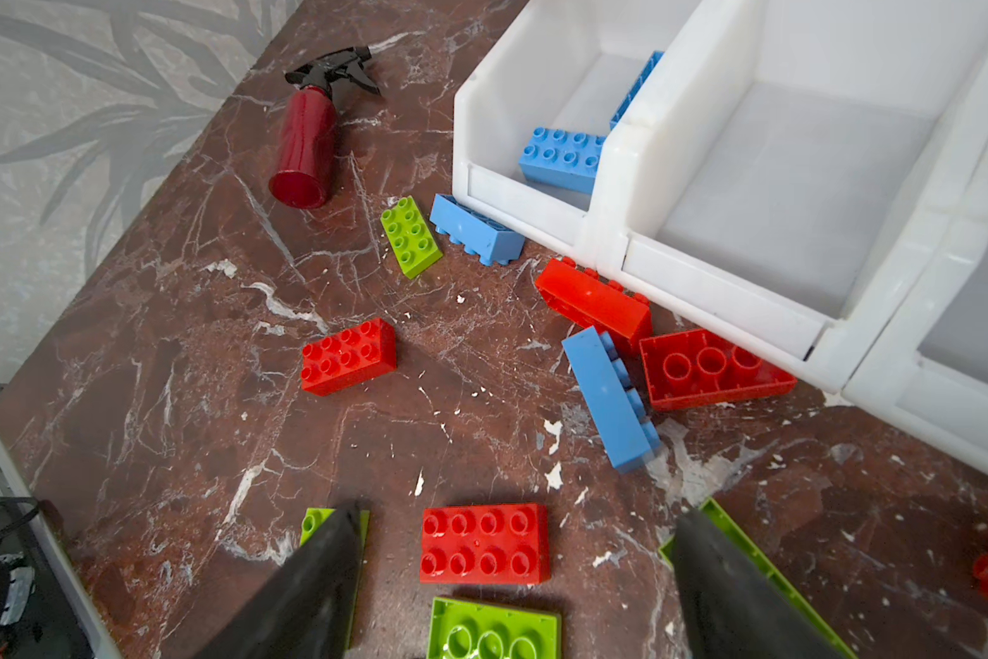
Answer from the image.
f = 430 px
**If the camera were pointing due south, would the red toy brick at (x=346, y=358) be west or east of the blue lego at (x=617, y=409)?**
East

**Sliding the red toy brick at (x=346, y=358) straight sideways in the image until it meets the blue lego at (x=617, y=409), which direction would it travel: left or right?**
Right

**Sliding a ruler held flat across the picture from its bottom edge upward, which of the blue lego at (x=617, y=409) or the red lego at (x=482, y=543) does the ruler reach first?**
The red lego

